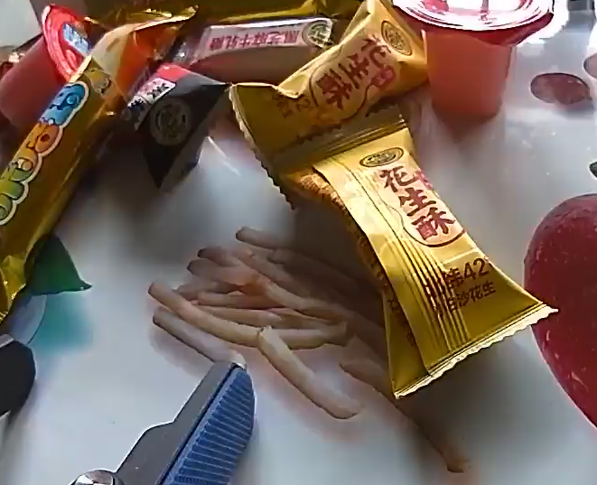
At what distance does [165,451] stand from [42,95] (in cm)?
16.7

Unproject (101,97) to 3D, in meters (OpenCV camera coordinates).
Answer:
(-0.070, -0.048, 0.179)

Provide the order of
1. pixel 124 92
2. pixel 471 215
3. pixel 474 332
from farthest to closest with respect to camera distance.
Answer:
1. pixel 124 92
2. pixel 471 215
3. pixel 474 332

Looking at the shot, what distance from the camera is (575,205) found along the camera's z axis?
141 mm

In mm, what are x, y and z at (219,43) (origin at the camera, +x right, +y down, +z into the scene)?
(-31, -70, 192)

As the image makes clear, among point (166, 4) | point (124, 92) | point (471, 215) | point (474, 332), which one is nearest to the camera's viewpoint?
point (474, 332)

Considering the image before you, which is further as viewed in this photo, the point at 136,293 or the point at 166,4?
the point at 166,4

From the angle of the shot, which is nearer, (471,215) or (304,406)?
(304,406)

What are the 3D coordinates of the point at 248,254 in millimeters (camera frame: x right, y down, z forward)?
(-14, 3, 154)

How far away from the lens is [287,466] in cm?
11.6

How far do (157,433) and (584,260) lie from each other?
11.0cm

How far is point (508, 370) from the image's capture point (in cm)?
11.8

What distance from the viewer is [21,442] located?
0.436 feet

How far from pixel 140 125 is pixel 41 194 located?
0.129 feet

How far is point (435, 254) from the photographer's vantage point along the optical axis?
0.12 metres

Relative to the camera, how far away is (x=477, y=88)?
160 mm

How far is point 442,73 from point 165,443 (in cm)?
13.0

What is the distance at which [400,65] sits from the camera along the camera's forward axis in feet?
0.55

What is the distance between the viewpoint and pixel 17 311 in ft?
0.53

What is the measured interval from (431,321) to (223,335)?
0.06 m

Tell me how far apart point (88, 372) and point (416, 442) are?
0.09 m

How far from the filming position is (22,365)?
5.42 inches

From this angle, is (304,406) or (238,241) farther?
(238,241)
